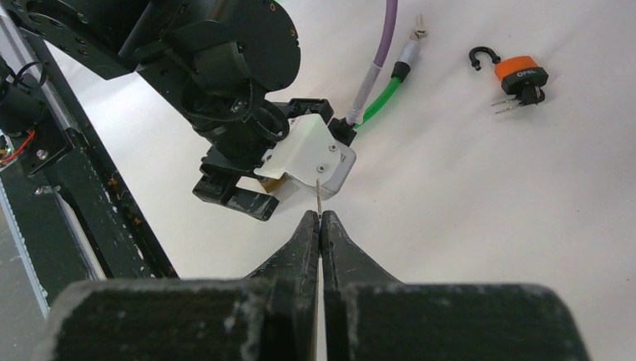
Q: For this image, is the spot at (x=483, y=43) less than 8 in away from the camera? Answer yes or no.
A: no
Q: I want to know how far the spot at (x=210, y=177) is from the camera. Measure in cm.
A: 34.5 cm
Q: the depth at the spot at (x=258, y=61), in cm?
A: 21.7 cm
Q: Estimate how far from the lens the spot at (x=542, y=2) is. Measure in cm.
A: 47.0 cm
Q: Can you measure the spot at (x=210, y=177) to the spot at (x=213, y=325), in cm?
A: 32.6 cm
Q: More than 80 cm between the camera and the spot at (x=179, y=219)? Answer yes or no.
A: no
